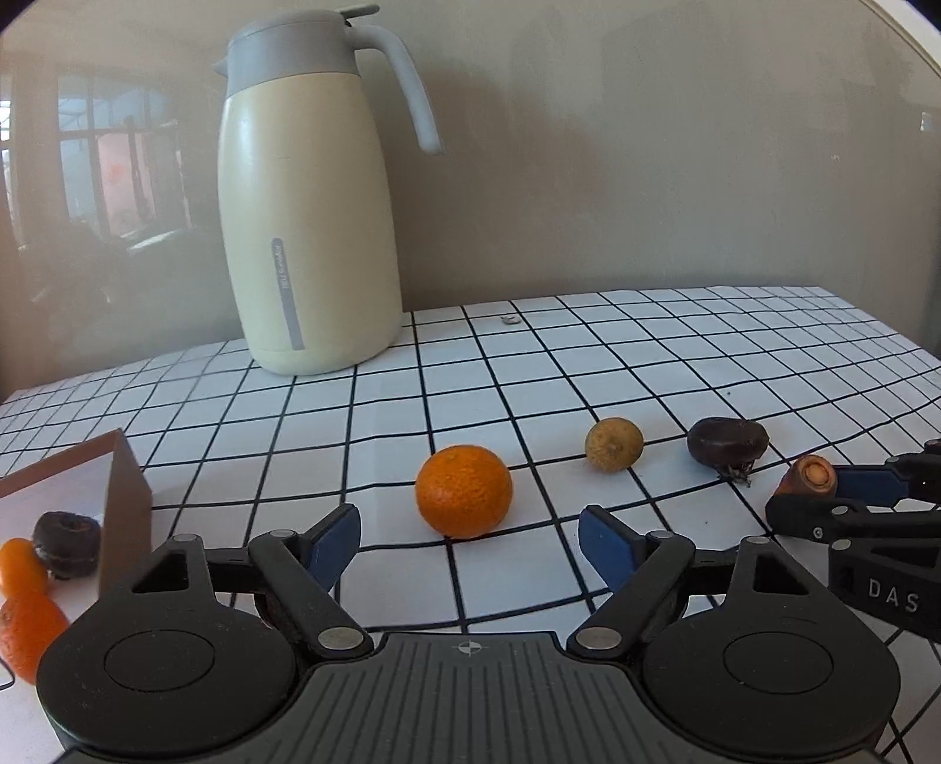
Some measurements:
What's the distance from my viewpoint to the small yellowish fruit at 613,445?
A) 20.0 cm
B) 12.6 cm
A
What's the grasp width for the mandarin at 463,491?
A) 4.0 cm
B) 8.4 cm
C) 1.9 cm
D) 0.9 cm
A
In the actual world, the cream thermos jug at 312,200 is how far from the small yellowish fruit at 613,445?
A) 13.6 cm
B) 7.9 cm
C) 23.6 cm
C
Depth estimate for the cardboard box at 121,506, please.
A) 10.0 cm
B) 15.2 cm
B
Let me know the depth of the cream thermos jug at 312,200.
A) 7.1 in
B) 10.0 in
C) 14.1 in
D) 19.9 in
B
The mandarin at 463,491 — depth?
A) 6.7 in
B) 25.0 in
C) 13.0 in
A
